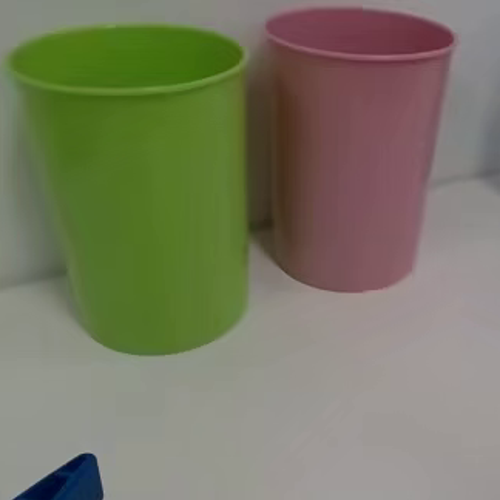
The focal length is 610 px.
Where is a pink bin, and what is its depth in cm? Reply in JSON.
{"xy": [358, 147], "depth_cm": 49.6}
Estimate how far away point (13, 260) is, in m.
0.562
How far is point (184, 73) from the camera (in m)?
0.501
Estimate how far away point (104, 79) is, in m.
0.488
